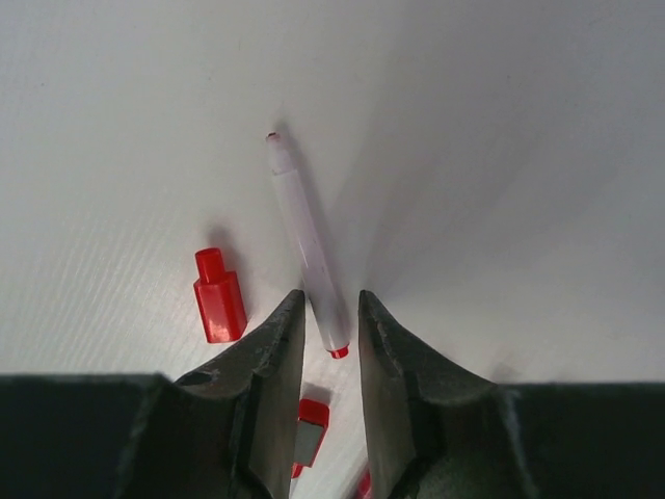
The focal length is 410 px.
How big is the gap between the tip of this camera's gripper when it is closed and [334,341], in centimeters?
1.8

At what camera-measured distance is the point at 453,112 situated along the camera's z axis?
0.13 meters

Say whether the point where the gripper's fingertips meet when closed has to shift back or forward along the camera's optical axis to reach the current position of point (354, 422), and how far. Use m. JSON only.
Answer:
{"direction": "forward", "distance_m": 0.019}

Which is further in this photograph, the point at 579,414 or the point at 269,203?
the point at 269,203

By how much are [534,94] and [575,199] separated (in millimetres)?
38

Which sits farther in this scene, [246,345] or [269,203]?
[269,203]

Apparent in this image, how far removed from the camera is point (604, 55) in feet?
0.39

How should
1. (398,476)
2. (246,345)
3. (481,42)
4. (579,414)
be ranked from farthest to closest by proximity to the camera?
(481,42) > (246,345) > (398,476) > (579,414)

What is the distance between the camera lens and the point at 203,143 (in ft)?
0.44

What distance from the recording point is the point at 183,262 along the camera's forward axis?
148mm

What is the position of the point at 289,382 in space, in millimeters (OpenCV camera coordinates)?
(-9, 26, 80)

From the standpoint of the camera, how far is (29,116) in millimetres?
134

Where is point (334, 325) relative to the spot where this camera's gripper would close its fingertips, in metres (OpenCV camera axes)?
(0.001, 0.011, 0.001)

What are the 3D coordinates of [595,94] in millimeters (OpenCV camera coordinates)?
(80, -48, 124)

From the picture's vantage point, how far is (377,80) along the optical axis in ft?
0.41

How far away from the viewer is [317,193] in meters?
0.14

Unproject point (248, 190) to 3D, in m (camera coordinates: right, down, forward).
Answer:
(-0.030, -0.020, 0.138)

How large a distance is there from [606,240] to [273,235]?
0.12 metres

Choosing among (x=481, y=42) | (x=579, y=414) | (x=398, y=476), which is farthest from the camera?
(x=481, y=42)

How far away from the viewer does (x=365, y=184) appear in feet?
0.45

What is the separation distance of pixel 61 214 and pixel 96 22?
66 mm

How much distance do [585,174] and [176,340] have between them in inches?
6.26

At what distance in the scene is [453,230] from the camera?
0.458 feet

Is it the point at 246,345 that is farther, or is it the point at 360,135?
the point at 360,135

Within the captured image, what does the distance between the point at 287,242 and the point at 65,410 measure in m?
0.11

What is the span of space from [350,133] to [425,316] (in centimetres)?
7.1

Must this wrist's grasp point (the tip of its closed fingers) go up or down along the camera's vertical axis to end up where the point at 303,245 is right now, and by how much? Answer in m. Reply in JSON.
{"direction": "up", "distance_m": 0.018}
